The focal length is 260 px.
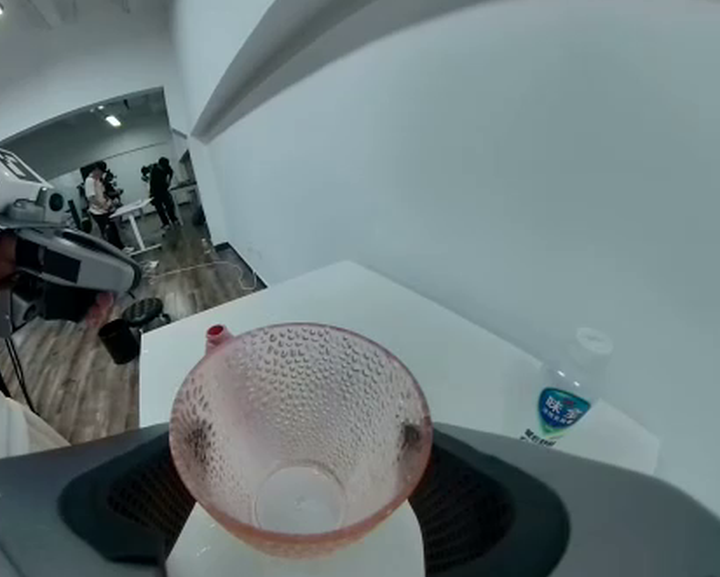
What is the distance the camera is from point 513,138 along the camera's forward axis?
373 millimetres

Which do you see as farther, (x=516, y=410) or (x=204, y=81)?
(x=204, y=81)

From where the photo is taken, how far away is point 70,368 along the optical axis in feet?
4.039

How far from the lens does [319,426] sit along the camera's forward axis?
96mm

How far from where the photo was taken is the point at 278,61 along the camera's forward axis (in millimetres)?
799

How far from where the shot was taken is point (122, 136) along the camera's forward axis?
3.340 metres

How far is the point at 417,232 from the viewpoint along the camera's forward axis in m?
0.609

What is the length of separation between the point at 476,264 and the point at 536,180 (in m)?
0.187

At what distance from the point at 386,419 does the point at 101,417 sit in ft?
6.059

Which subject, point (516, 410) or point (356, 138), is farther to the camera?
point (356, 138)

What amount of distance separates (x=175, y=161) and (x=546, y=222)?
5879 millimetres

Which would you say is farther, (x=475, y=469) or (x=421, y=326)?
(x=421, y=326)

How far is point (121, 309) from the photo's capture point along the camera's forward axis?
6.415ft

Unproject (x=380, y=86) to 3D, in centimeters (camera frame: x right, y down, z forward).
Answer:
(6.4, -45.4, 52.5)

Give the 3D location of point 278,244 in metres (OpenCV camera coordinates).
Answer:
(-0.467, -0.256, 1.463)

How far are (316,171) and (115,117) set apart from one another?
5.531 metres

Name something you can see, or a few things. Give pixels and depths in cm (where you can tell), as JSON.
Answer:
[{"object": "cup", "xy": [300, 436], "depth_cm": 9.7}, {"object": "bottle", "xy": [556, 401]}]

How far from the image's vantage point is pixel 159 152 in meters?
3.904
